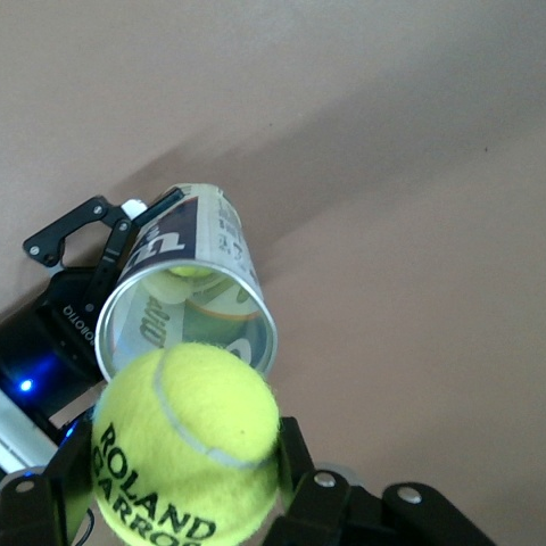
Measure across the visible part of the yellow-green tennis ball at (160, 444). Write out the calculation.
Physical size ≈ 5.7 cm
Endpoints: (93, 444), (276, 444)
Apparent size = 276 - 93 = 183 px
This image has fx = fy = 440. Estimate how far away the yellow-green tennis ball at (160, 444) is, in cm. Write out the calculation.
Distance = focal length × physical size / apparent size = 440 × 5.7 / 183 = 13.7 cm
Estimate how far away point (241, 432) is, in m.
0.131
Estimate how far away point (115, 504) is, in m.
0.129
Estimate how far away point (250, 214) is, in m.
0.375
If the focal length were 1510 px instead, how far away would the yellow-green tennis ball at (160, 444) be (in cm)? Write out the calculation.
Distance = focal length × physical size / apparent size = 1510 × 5.7 / 183 = 47.0 cm
